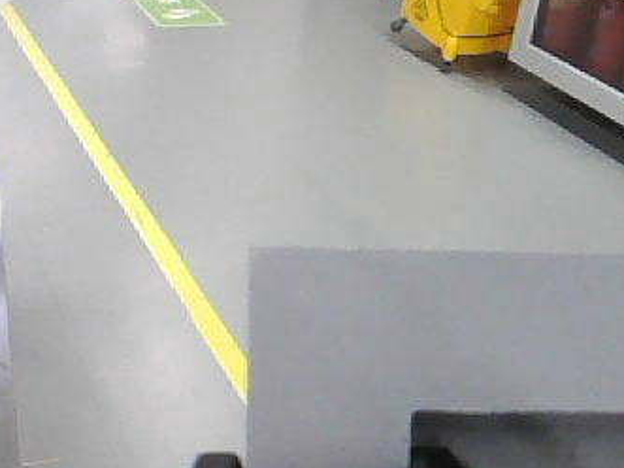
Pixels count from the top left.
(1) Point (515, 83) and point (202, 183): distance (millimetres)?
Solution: About 1479 mm apart.
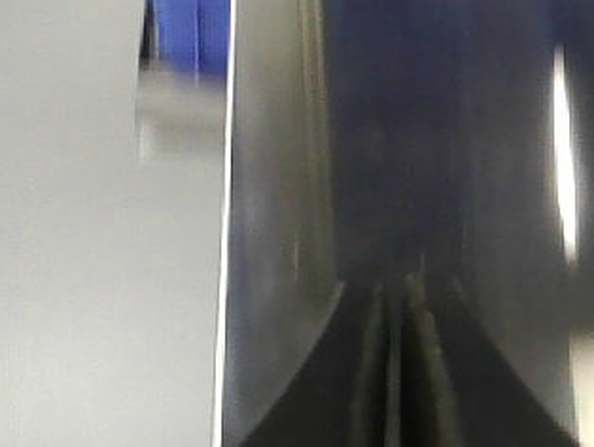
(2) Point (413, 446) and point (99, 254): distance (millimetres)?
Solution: About 1170 mm apart.
